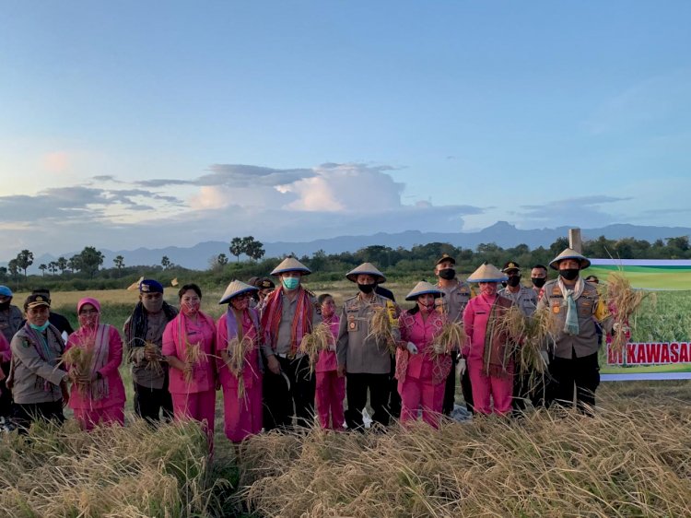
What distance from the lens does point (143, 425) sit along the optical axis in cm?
526

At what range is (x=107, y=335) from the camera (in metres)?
5.82

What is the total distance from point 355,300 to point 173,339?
6.14 ft

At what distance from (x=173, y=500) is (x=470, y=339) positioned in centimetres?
322

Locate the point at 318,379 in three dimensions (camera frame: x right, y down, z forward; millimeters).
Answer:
(-291, 1289, 6305)

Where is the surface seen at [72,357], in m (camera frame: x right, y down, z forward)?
(-2.58, 0.93, 5.55)

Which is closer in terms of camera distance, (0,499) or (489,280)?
(0,499)

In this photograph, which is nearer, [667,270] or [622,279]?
[622,279]

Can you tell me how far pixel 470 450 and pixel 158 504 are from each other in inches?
87.8

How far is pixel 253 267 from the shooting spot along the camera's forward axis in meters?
36.8

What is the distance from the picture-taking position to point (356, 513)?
366 cm

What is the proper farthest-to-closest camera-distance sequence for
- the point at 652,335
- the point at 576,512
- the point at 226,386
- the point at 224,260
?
the point at 224,260 → the point at 652,335 → the point at 226,386 → the point at 576,512

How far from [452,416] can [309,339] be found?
2489 mm

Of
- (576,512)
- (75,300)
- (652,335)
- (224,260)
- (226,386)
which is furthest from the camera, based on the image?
(224,260)

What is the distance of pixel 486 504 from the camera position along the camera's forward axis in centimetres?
340

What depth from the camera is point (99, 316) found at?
5.93 m

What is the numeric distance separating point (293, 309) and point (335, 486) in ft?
8.23

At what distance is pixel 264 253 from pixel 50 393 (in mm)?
44340

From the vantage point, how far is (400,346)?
5.84 m

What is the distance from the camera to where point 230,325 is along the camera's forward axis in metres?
5.83

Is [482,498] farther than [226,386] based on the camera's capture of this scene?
No

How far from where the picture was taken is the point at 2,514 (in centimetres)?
404

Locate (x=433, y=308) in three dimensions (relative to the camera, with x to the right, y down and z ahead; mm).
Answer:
(903, 506, 6039)
